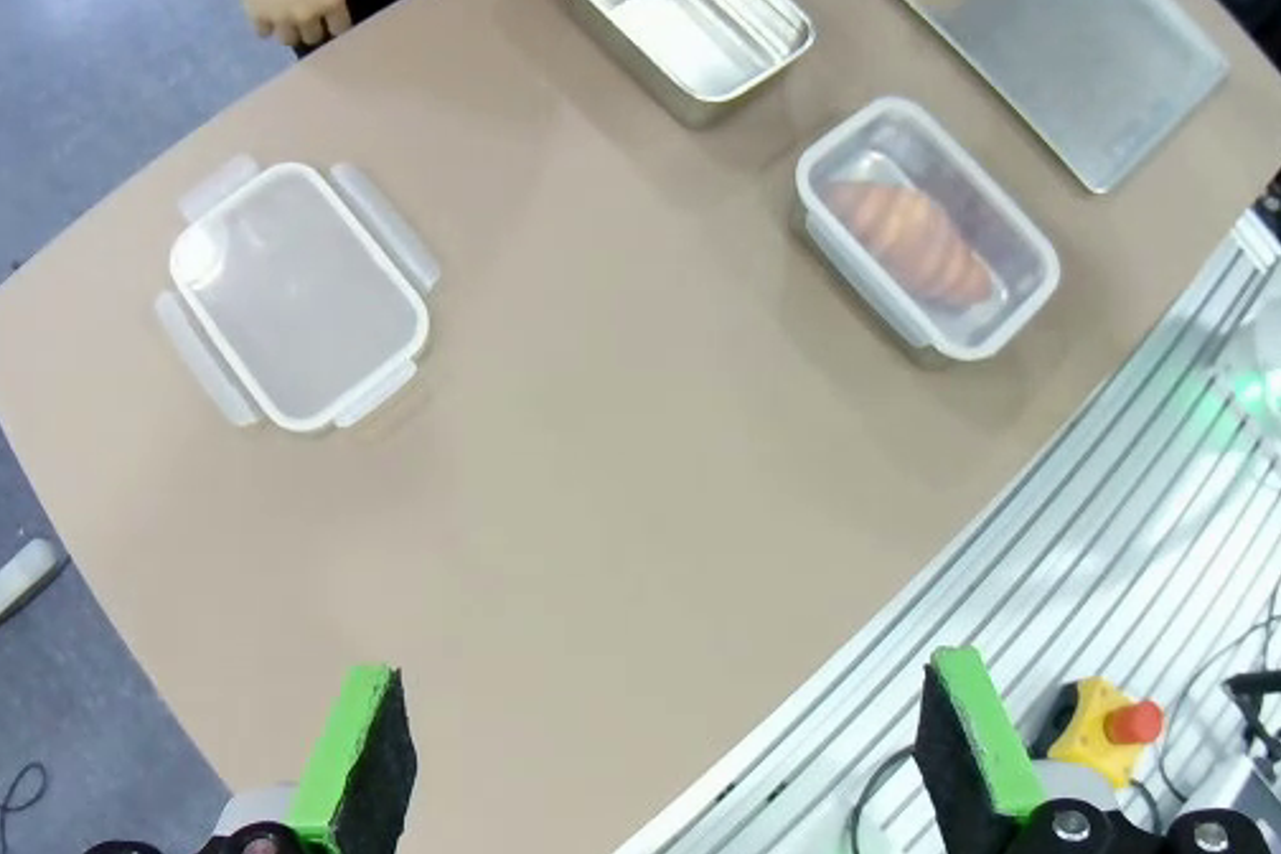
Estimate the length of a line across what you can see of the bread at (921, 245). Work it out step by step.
Physical size ≈ 12.6 cm
Edge pixels: (862, 183), (975, 303)
Size in pixels = √((975 − 862)² + (303 − 183)²) = 165 px
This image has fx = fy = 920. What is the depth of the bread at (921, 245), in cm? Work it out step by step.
Distance from the camera = focal length × physical size ÷ size in pixels = 920 × 12.6 ÷ 165 = 70.3 cm
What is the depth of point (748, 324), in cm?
64.7
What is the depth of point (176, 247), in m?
0.591
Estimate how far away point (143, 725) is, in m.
1.255
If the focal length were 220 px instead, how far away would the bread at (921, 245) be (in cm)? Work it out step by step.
Distance from the camera = focal length × physical size ÷ size in pixels = 220 × 12.6 ÷ 165 = 16.8 cm
